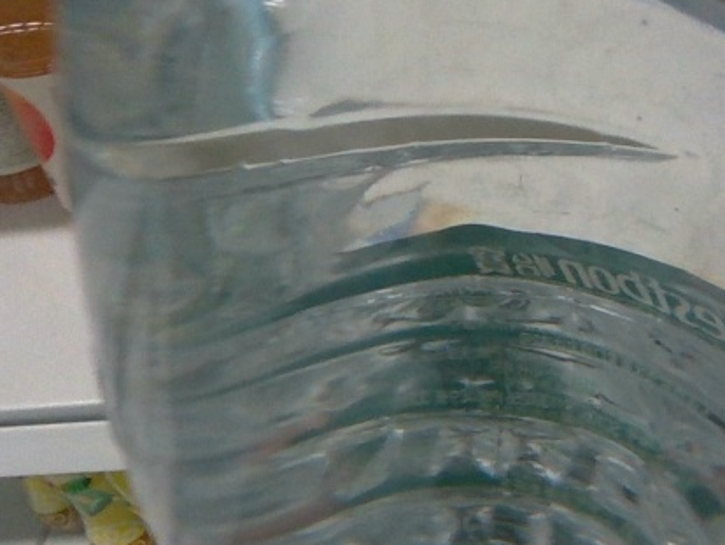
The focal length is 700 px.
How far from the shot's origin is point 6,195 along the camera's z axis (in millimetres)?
474

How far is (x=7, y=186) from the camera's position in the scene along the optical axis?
0.469 m

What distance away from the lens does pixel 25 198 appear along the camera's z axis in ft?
1.559

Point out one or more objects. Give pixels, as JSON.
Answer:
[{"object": "water", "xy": [526, 344]}]

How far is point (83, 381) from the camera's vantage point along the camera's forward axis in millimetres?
340

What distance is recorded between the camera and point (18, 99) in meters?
0.371

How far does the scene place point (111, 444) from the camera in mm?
335
